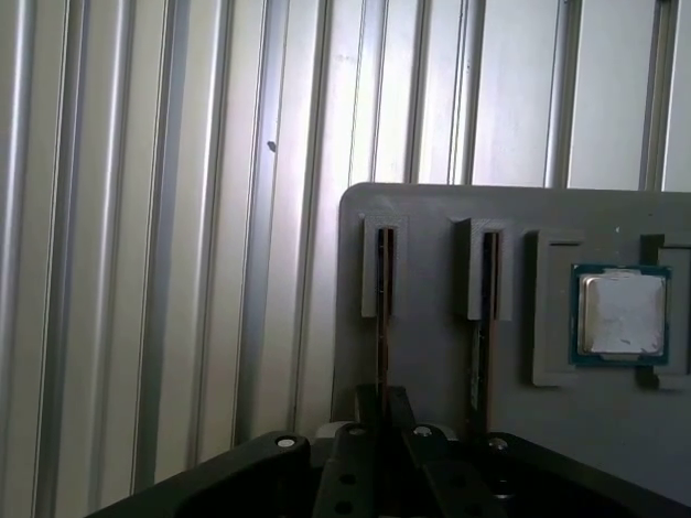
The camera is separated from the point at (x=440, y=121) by 0.17 metres.
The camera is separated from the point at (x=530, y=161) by 0.17 metres.
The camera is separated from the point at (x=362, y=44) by 0.18 metres.
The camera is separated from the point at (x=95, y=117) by 0.18 metres.
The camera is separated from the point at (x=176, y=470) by 0.17 metres.
